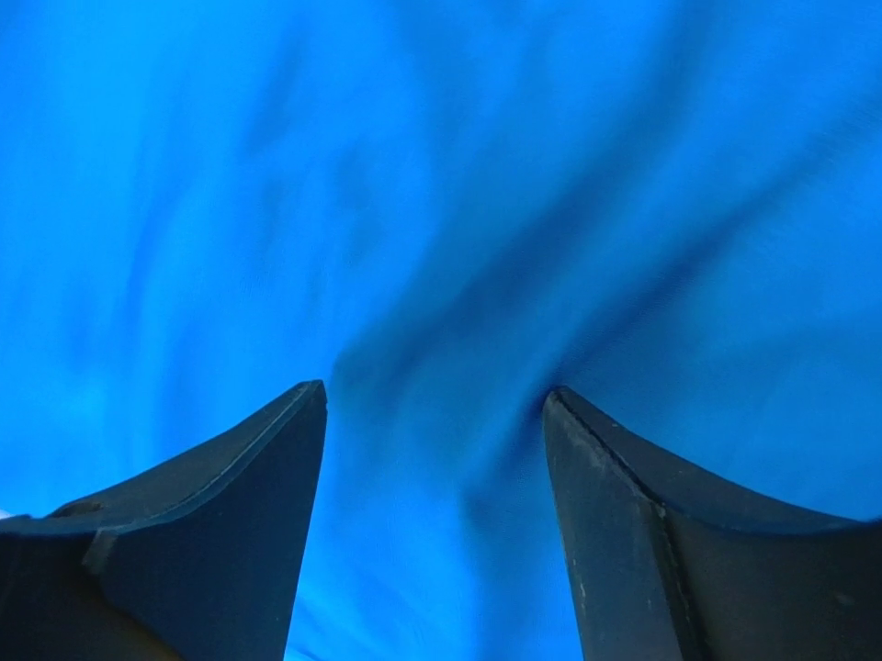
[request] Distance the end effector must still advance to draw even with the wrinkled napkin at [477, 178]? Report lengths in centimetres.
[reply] 3.2 centimetres
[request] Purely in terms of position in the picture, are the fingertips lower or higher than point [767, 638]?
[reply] higher
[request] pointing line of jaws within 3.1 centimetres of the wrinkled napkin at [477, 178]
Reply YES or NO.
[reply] NO
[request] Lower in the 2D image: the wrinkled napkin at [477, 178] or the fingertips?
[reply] the fingertips
